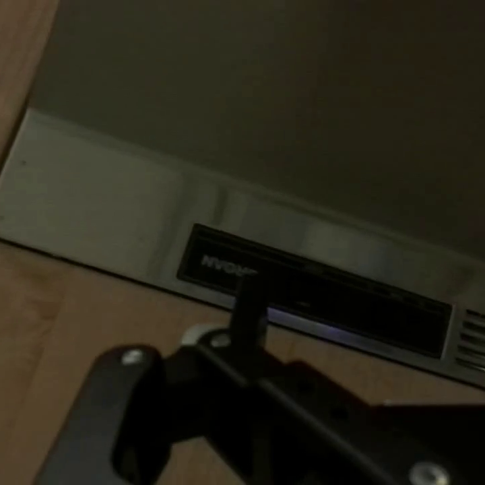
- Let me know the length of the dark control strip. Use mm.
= 150
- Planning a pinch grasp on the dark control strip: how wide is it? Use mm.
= 31
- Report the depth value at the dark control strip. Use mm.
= 269
